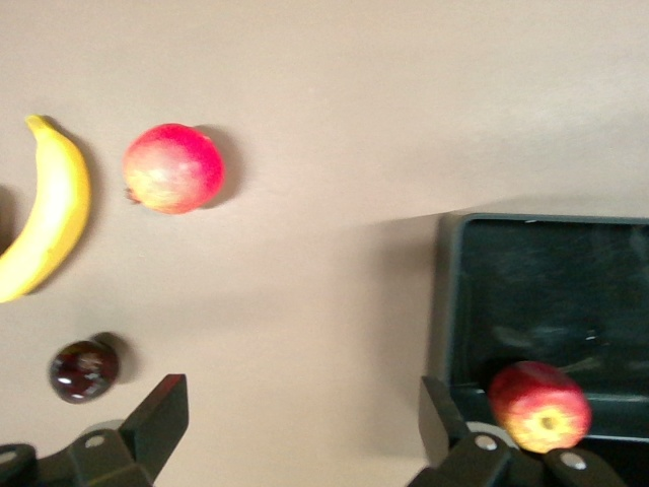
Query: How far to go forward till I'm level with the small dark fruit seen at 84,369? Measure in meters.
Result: 0.201 m
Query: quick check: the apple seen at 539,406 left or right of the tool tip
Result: Right
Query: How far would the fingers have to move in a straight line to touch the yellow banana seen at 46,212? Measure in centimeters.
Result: 32.7 cm
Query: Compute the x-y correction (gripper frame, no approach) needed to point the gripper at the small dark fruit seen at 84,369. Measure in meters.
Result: 0.221 m left, then 0.072 m down
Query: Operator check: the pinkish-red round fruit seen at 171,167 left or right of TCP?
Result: Left
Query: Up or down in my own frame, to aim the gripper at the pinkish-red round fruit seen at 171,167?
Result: Up
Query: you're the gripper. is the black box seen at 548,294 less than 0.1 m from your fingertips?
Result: No
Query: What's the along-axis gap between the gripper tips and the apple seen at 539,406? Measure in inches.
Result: 5.9 in
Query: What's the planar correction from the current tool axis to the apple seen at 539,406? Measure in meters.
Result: 0.185 m right, then 0.082 m down
